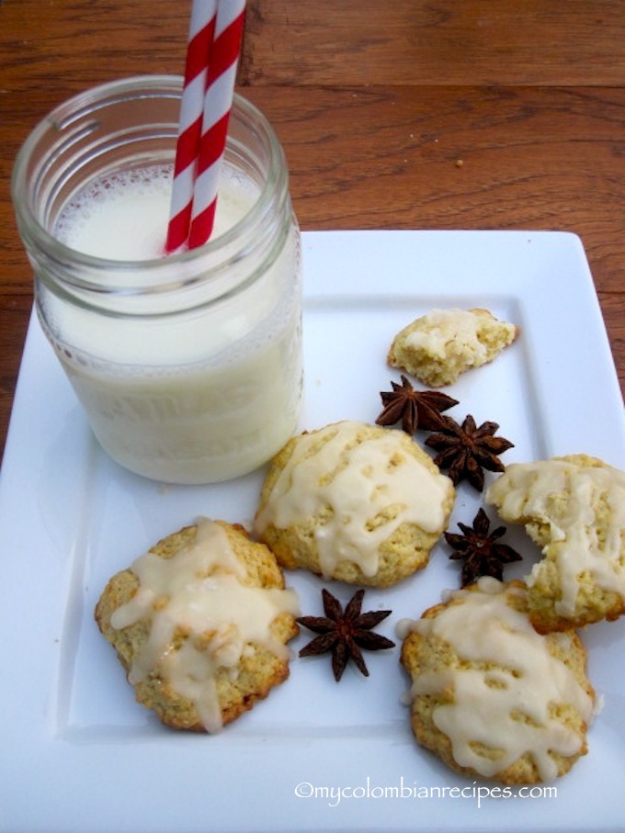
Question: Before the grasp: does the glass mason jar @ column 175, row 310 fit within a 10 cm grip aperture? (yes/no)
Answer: Yes.

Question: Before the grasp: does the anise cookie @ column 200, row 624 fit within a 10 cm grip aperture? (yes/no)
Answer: Yes.

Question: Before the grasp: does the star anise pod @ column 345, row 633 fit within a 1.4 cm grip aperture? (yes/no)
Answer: No.

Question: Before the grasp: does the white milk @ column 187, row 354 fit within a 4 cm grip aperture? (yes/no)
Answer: No.

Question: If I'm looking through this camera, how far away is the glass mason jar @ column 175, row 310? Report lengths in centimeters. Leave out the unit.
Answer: 33.7

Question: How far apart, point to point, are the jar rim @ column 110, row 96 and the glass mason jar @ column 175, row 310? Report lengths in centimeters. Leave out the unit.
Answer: 7.4

